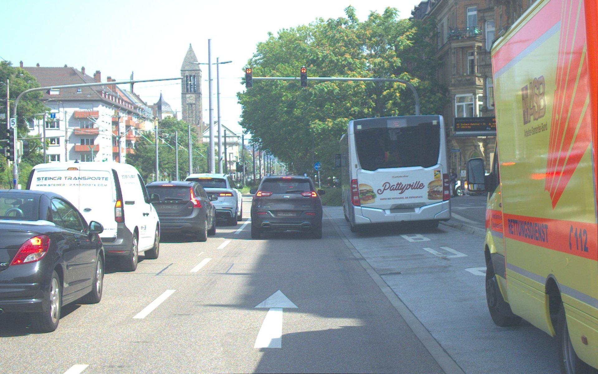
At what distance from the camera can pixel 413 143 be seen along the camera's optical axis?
26.9 m

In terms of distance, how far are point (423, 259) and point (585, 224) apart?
13795mm

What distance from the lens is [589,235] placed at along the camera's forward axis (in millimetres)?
6083

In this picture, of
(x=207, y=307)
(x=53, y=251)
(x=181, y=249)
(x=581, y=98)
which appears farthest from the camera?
(x=181, y=249)

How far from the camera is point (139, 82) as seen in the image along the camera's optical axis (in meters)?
44.1

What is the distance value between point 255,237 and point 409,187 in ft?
14.0

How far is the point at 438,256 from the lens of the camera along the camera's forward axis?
1995 centimetres

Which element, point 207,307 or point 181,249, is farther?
point 181,249

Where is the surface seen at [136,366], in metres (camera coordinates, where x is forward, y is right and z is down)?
(8.70, -1.31, 1.48)

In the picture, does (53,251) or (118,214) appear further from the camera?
(118,214)

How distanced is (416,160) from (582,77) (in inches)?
830

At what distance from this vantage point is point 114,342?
32.8 feet

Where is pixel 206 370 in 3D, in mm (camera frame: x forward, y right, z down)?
(8517, -723, 1482)

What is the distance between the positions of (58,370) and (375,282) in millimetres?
7985

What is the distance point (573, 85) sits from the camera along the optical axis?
5876 mm

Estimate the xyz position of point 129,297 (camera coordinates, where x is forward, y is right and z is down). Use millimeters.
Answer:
(13792, -2162, 1462)

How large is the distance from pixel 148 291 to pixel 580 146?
956cm

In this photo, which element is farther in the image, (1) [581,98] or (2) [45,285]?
(2) [45,285]

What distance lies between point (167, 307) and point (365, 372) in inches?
185

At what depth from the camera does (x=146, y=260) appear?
1791 centimetres

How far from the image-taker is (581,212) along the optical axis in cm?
601

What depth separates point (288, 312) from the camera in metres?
12.3

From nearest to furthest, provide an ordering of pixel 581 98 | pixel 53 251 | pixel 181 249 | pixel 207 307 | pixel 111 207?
pixel 581 98, pixel 53 251, pixel 207 307, pixel 111 207, pixel 181 249
